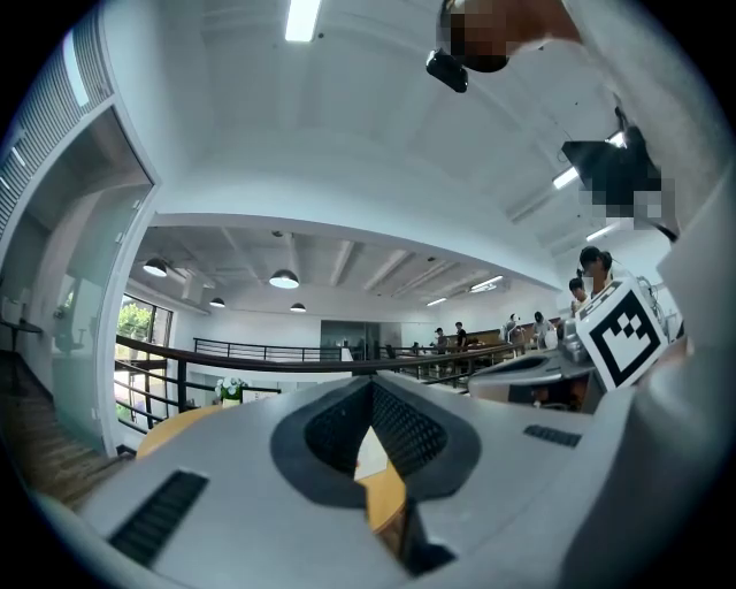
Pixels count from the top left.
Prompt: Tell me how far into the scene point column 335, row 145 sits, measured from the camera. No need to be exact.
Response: 1.7 metres

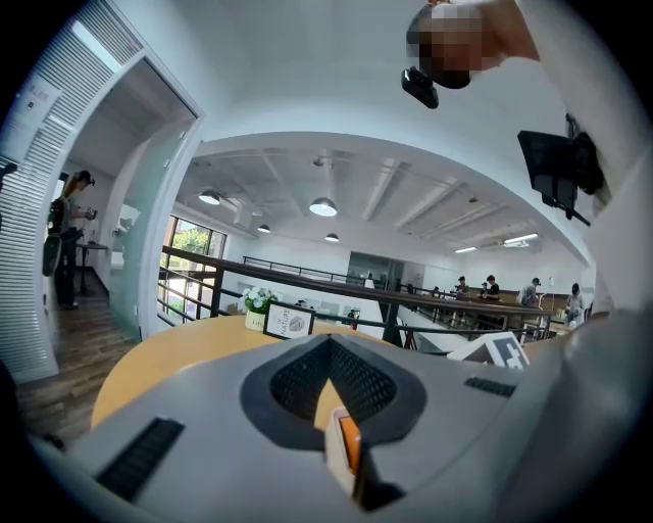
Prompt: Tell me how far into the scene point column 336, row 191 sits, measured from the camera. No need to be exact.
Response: 4.0 metres

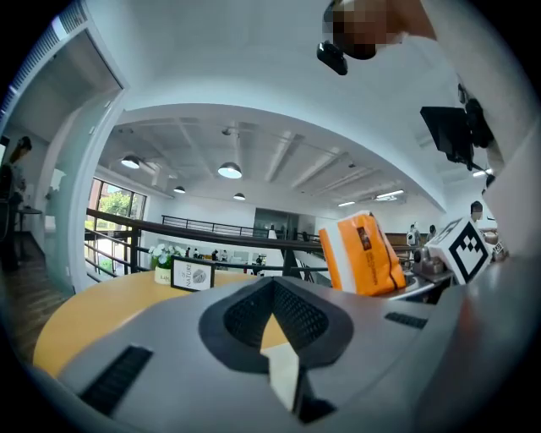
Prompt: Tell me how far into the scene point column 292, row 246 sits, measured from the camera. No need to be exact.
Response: 0.9 metres

